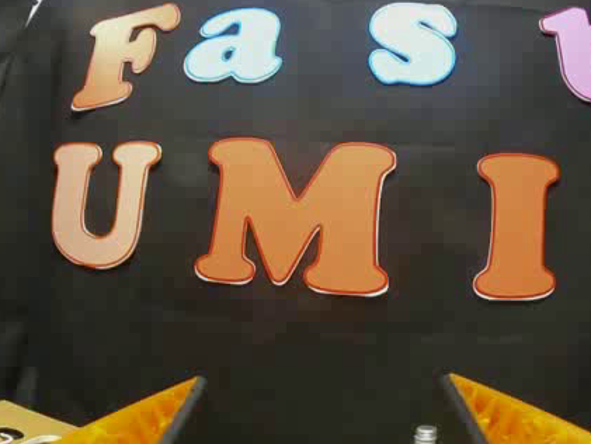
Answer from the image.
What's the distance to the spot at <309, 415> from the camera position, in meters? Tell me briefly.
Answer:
The spot at <309, 415> appears at a camera distance of 0.795 meters.
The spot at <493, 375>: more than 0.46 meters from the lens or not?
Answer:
yes
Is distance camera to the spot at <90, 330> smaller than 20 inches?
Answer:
no
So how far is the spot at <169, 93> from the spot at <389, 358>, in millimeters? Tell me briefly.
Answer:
The Euclidean distance from the spot at <169, 93> to the spot at <389, 358> measures 811 millimeters.
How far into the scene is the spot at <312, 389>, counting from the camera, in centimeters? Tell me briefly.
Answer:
The spot at <312, 389> has a depth from the camera of 80.5 centimeters.
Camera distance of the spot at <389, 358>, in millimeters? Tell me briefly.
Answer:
Measured from the camera, the spot at <389, 358> is 790 millimeters away.
